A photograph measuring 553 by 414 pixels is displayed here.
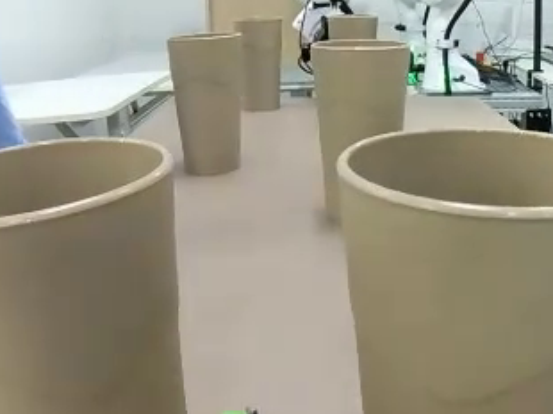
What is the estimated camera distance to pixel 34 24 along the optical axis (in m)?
2.594

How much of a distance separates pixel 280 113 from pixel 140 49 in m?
2.879

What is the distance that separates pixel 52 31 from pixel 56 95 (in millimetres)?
1428

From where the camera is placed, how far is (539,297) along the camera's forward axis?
0.136 m

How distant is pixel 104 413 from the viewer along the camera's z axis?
0.576 feet

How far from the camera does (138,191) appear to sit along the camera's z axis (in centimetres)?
16.4

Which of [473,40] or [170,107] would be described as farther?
[473,40]

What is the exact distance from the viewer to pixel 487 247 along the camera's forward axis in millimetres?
134

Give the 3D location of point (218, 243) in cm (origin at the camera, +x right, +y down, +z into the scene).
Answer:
(-5.0, 3.1, 55.4)

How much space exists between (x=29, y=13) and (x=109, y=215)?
2.695 m

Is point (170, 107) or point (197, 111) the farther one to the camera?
point (170, 107)

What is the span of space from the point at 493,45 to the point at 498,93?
1.179 metres

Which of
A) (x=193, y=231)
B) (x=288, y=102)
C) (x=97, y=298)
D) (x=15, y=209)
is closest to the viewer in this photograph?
(x=97, y=298)

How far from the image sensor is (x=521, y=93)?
2221mm

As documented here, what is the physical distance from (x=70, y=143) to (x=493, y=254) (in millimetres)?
152

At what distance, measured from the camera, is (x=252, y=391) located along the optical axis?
0.345 m

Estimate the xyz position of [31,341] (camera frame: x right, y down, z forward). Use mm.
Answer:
(-64, 34, 158)

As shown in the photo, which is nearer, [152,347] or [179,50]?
[152,347]

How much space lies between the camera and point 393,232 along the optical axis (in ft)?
0.481

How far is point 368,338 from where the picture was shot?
171mm

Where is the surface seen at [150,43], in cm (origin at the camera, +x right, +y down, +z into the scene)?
(-76.1, -96.1, 372.4)

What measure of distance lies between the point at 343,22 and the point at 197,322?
2.507ft

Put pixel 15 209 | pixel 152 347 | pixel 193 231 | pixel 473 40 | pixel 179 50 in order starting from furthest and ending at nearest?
pixel 473 40
pixel 179 50
pixel 193 231
pixel 15 209
pixel 152 347
